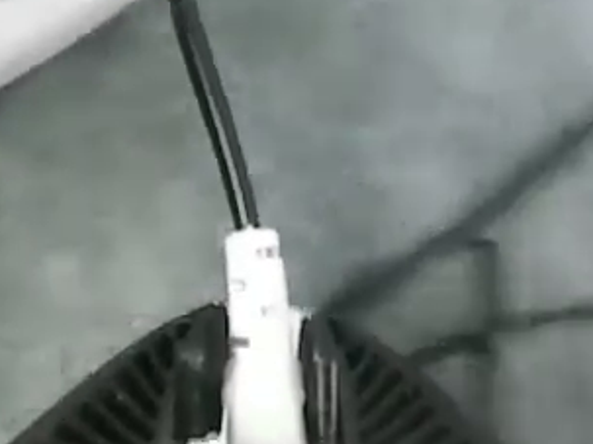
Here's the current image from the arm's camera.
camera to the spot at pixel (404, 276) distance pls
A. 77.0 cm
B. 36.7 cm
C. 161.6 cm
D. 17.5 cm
D
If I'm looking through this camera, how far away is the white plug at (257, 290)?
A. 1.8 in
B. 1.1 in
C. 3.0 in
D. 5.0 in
D
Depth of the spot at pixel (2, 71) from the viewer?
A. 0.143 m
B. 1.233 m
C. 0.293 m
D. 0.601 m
A
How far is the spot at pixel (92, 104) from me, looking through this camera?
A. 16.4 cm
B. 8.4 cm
A
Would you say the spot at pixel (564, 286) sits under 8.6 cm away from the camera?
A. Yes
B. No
B
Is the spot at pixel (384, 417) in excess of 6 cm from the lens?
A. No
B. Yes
B
